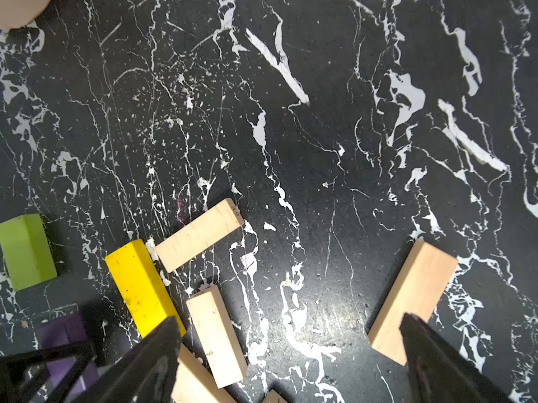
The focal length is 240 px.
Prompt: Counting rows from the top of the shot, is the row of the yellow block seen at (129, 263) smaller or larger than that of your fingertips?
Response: Smaller

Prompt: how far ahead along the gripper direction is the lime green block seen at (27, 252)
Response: 10.7 cm

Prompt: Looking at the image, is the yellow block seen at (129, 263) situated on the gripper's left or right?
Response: Left

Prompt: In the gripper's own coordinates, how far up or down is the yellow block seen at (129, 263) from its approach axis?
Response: Down 5.9 cm

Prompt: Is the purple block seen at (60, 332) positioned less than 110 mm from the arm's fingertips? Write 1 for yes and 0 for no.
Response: 0

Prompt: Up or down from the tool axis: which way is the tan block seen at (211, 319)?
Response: Down

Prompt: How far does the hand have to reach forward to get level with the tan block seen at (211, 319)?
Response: 7.5 cm

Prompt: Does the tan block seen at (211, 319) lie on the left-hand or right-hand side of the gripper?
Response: Left

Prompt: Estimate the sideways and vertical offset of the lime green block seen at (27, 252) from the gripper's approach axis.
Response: Left 24.2 cm, down 5.6 cm

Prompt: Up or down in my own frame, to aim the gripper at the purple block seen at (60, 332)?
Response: Down

